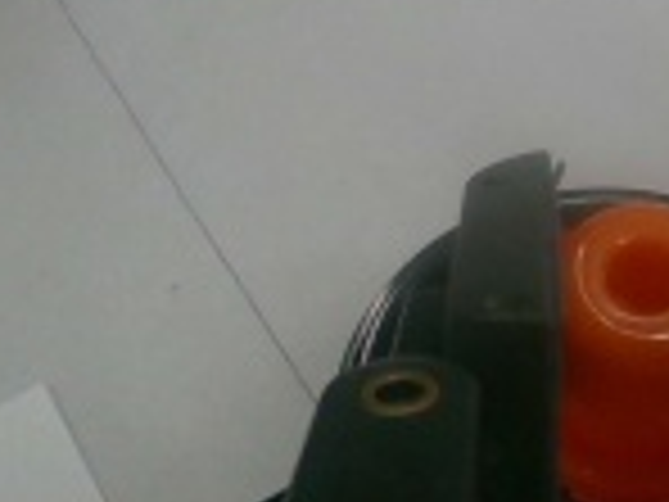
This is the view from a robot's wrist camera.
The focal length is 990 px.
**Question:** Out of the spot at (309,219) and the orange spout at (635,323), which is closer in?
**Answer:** orange spout at (635,323)

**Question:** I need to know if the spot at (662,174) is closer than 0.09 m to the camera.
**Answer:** No

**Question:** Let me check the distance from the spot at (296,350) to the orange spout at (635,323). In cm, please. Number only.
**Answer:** 6.5

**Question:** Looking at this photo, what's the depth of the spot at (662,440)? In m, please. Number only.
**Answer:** 0.090

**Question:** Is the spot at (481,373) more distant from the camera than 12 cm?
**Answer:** No

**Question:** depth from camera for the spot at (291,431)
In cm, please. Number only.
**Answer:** 13.6

